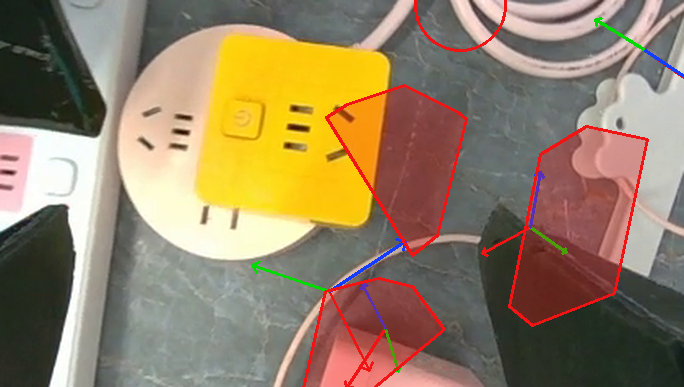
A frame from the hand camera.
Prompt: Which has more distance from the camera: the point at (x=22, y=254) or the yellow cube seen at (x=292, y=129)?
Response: The yellow cube seen at (x=292, y=129).

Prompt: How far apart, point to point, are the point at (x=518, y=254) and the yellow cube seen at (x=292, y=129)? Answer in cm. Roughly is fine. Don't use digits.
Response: Twelve centimetres.

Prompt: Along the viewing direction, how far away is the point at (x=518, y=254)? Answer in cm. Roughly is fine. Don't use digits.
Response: Thirteen centimetres.

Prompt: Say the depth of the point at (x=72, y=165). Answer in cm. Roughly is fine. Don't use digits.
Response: Twenty-nine centimetres.

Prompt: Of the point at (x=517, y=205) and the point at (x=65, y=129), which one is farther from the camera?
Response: The point at (x=517, y=205).

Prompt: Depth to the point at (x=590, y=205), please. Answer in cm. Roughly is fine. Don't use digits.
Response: Thirty-two centimetres.

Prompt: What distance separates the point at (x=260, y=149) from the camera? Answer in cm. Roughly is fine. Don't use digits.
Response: Twenty-three centimetres.

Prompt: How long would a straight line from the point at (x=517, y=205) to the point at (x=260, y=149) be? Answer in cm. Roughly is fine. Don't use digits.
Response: Fourteen centimetres.

